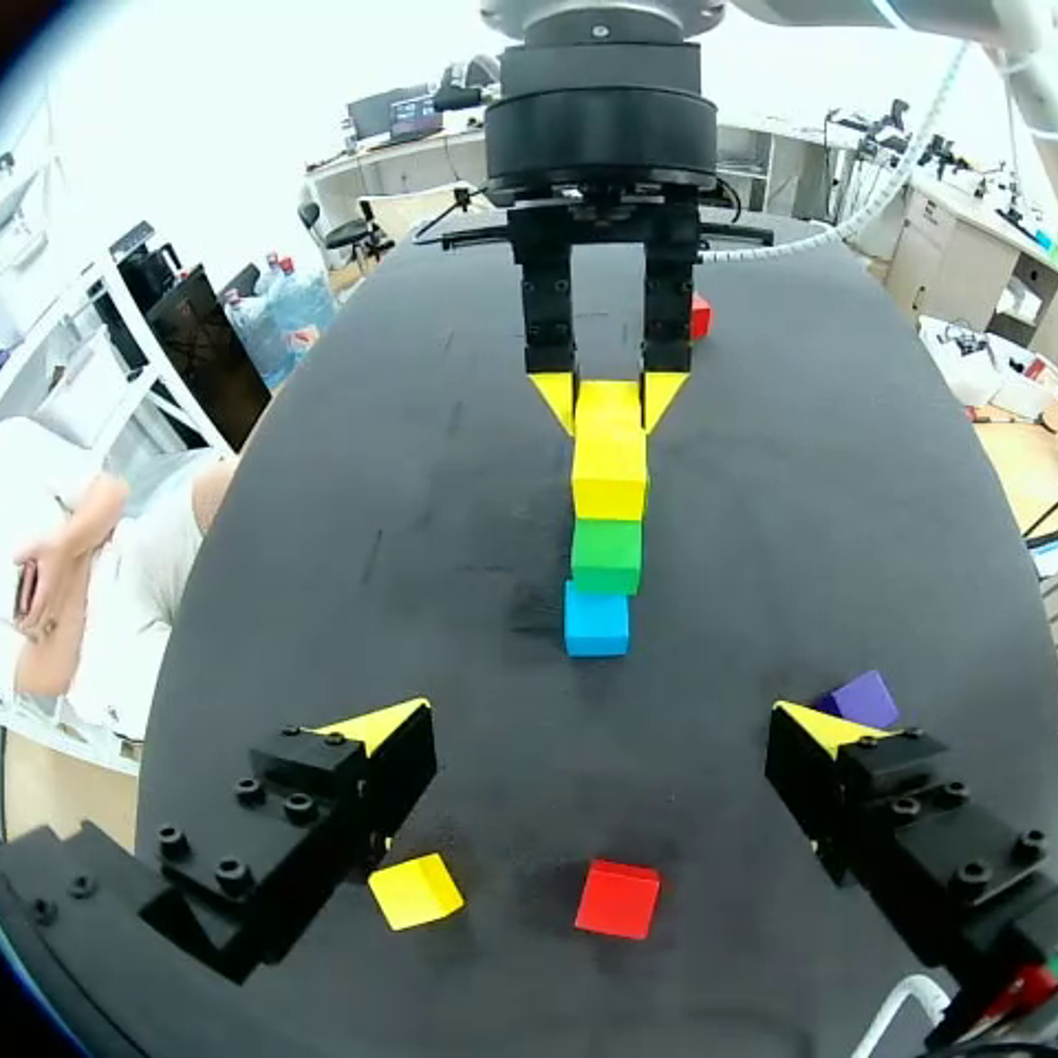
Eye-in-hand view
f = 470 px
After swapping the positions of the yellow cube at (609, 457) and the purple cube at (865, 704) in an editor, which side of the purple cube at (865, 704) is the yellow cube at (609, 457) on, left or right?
right

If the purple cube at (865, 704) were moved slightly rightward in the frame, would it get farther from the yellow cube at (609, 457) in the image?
yes

